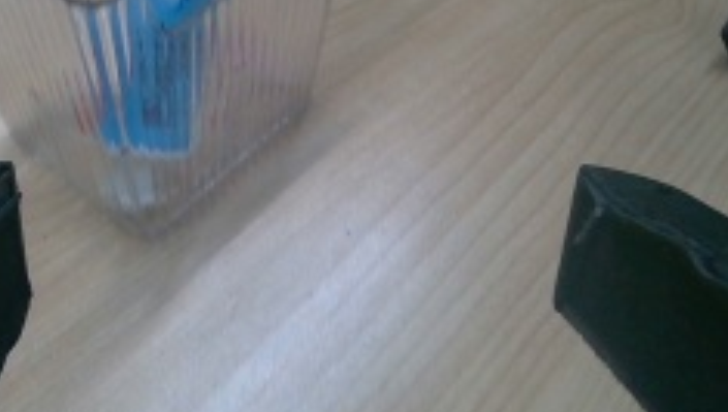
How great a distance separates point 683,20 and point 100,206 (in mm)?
283

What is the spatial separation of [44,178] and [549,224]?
7.43 inches

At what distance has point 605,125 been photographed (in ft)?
0.97

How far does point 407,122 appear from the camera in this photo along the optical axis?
280 mm

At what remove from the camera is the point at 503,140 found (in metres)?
0.28

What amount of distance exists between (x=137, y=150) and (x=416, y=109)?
0.13m

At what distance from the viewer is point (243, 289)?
0.736 ft

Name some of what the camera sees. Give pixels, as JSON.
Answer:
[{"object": "clear ribbed plastic cup", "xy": [137, 41]}]

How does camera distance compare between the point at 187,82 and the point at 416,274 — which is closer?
the point at 187,82

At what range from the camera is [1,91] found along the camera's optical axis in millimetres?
216

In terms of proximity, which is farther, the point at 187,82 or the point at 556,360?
the point at 556,360

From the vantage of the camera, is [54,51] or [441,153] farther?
[441,153]

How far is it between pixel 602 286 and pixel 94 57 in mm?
129

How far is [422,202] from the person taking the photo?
25.7 centimetres

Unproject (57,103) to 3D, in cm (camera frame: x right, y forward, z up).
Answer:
(-9.2, 19.0, 3.1)

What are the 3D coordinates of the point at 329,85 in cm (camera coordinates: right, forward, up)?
(-1.5, 28.7, 5.1)

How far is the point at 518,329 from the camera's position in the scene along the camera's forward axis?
0.763ft

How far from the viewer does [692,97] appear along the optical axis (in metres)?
0.31
